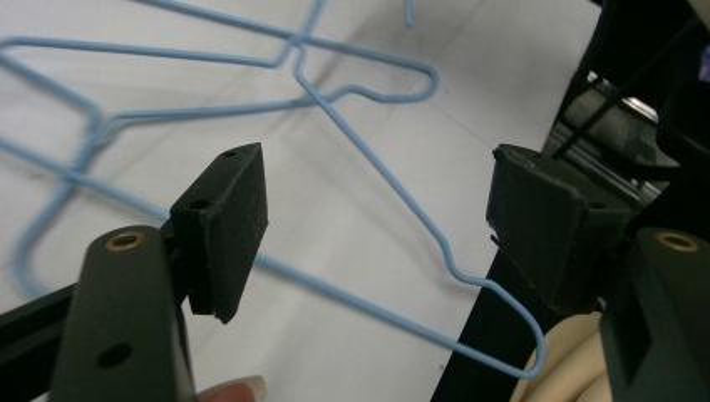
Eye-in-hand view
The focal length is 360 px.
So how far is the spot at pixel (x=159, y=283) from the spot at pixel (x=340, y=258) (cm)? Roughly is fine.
14 centimetres
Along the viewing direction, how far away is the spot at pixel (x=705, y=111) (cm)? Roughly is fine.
27 centimetres
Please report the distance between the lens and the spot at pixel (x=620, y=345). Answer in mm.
68 millimetres
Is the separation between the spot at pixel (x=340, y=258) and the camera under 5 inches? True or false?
False
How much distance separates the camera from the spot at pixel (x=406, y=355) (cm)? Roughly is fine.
19 centimetres
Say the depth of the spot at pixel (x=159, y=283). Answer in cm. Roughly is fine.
6 centimetres
